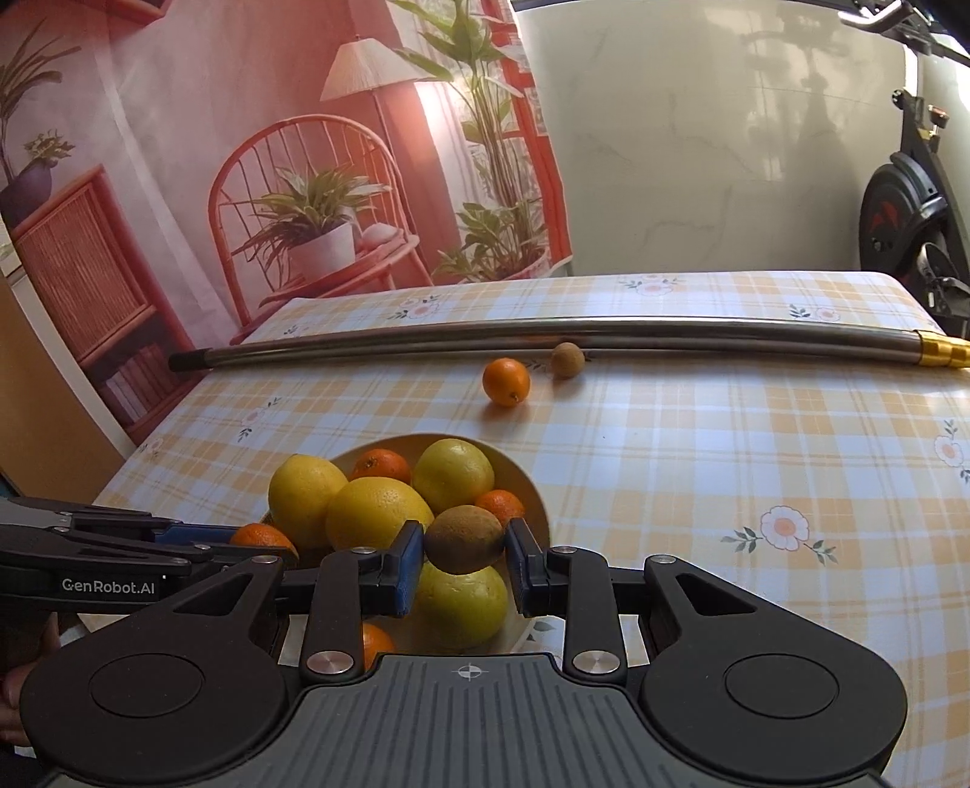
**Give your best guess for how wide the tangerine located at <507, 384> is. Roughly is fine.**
4 cm

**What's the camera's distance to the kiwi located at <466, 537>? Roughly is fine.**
14 cm

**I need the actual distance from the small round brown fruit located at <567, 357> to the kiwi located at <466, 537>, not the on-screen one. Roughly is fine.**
24 cm

